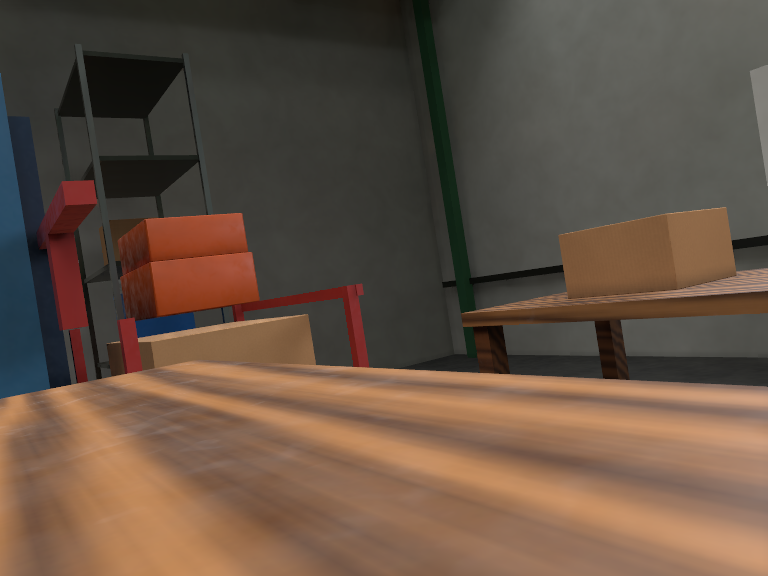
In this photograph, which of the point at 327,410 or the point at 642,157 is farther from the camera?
the point at 642,157

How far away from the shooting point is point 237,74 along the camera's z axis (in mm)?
5367

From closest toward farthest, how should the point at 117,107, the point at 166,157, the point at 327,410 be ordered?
the point at 327,410 < the point at 166,157 < the point at 117,107

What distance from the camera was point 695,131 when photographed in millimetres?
4095

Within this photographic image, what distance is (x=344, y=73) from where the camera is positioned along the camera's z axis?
5.995m

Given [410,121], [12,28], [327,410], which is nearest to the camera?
[327,410]

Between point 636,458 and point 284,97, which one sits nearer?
point 636,458

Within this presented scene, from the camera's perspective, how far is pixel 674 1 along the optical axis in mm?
4097

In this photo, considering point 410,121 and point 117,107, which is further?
point 410,121

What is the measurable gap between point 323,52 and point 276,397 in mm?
6024

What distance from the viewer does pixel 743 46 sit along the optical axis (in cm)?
378.5

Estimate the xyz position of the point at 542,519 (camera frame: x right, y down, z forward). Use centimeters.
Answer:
(3.4, 5.0, 13.0)

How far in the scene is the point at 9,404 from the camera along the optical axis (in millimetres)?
559

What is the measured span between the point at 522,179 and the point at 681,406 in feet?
17.725

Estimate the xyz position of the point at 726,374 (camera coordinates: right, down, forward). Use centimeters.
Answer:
(203.8, 51.5, 361.7)

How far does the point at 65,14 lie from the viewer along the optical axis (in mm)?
4631

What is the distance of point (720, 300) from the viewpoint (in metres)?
1.159

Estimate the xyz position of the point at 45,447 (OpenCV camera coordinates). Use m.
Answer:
(-0.172, 0.081, 0.309)

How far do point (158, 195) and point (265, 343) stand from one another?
3033 millimetres

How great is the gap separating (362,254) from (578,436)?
5.767 metres

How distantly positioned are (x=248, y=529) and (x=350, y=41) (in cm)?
643.7

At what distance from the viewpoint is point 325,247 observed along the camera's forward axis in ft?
18.743

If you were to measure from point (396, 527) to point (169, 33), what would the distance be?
5672mm
